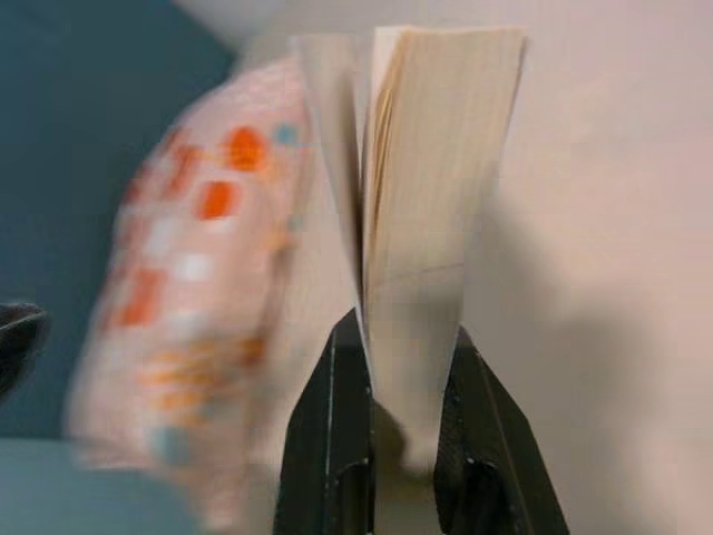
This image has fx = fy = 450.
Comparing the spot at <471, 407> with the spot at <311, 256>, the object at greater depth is the spot at <311, 256>.
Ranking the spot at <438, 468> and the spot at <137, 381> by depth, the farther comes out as the spot at <137, 381>.
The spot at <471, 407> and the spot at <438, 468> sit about 0.014 meters from each other.
